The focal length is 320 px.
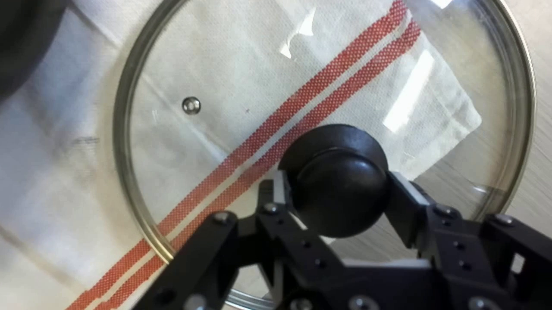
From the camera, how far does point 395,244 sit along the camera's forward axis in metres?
0.212

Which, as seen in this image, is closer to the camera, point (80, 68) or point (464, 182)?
point (80, 68)

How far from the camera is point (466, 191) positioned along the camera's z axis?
0.200m

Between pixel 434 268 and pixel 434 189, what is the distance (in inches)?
4.78

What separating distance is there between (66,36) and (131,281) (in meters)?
0.159

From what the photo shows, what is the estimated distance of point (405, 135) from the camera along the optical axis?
0.614 feet

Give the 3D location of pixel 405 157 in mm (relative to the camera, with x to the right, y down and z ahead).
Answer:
(78, 1, 192)

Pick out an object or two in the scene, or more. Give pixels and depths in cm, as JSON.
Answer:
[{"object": "lid", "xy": [241, 82], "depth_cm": 17.3}]

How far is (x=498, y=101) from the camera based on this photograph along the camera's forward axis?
0.181m

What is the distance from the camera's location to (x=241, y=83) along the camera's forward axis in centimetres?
17.3

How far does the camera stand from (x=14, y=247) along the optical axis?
0.688 feet

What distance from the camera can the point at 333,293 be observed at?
7.6 cm

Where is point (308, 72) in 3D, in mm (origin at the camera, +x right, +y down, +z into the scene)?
(17, -46, 172)

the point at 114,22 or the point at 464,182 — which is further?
the point at 464,182

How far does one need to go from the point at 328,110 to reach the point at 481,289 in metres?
0.121

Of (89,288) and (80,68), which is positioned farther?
(89,288)

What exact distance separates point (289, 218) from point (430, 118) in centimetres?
11.5

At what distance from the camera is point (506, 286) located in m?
0.116
